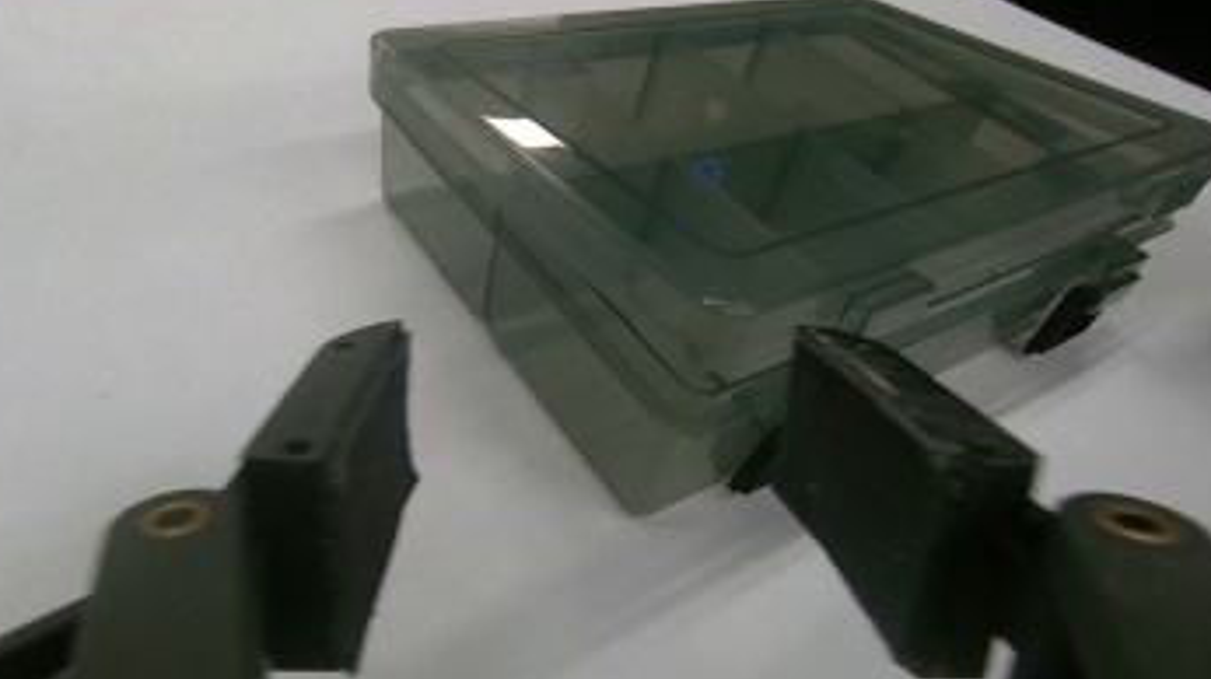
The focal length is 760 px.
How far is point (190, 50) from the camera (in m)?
0.27
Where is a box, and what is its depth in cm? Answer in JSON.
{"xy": [687, 180], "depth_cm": 18.2}
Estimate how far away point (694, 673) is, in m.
0.14
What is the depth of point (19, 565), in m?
0.13
